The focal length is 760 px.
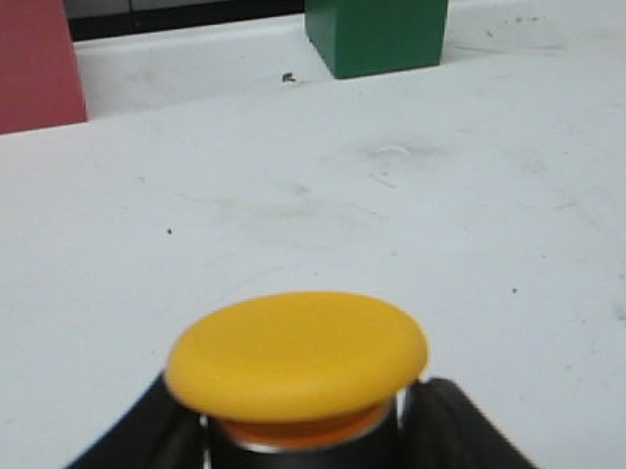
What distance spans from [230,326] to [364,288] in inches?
4.53

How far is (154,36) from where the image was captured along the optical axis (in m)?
0.351

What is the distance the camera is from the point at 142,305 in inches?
8.71

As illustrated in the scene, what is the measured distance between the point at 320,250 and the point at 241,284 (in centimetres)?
2.9

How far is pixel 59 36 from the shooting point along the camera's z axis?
27.2 centimetres

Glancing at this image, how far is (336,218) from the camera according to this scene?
0.829 feet

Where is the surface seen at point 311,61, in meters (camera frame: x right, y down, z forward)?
(-0.001, -0.076, 0.336)

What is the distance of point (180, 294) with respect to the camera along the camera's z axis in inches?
8.85

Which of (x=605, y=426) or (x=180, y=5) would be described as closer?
(x=605, y=426)

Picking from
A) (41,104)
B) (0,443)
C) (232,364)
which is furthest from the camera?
(41,104)

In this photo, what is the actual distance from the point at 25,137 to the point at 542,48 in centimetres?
22.4

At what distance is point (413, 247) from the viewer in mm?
241

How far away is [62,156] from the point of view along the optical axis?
279 millimetres

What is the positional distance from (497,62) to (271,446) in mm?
273

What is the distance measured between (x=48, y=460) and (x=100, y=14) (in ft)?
0.756

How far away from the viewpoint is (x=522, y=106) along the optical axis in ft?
1.013

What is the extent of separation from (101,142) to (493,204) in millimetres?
145

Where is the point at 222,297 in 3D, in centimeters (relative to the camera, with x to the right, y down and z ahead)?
(-2.7, 1.9, 22.4)

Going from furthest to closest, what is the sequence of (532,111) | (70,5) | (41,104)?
(70,5) → (532,111) → (41,104)

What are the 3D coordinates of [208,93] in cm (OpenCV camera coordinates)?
(-4.3, -5.8, 31.5)

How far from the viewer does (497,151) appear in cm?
28.4

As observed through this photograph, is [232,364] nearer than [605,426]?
Yes

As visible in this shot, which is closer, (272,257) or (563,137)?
(272,257)
